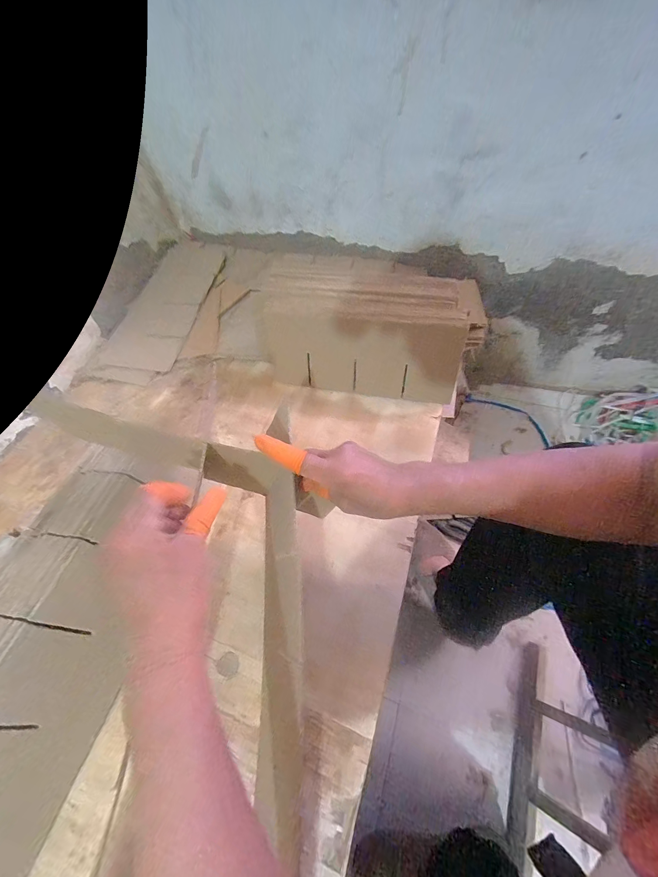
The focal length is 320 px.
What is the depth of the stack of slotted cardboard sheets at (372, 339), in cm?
55.9
